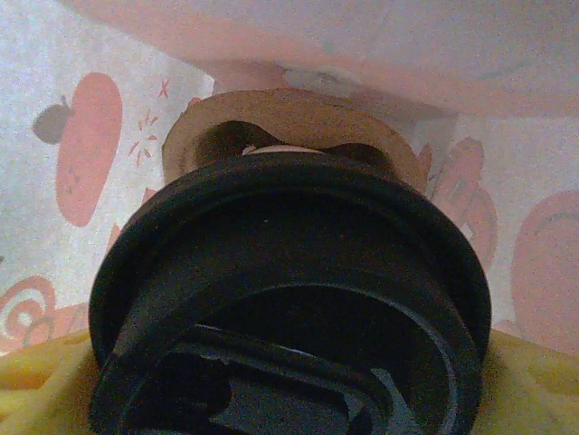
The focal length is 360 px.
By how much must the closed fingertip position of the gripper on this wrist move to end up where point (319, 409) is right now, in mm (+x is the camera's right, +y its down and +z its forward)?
(6, 8, -18)

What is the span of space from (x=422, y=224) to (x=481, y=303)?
0.023 meters

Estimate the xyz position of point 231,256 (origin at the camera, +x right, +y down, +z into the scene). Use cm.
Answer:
(-1.0, 0.7, 6.2)

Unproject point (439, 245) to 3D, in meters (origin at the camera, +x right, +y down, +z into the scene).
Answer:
(0.032, 0.006, 0.075)

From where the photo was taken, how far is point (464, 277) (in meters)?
0.076

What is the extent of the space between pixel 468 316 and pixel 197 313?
0.195 feet

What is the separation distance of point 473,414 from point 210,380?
0.189 feet

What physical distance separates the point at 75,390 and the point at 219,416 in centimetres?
2.9

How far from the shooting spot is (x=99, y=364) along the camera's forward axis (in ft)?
0.256

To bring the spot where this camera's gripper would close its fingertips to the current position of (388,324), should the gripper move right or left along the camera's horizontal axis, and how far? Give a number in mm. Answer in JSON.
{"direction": "right", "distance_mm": 20}

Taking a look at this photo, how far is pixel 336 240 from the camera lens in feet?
0.211

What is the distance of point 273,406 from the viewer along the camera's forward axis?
7.6 centimetres

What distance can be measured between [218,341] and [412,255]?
1.63 inches

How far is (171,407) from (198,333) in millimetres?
20

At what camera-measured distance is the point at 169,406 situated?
74mm

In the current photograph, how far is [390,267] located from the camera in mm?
63

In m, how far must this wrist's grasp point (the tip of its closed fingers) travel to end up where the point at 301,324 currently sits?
0.022

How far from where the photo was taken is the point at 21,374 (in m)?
0.072

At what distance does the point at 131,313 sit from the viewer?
0.224 ft

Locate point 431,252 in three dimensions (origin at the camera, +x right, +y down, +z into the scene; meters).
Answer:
(0.031, 0.008, 0.077)

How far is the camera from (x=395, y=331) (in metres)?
0.077
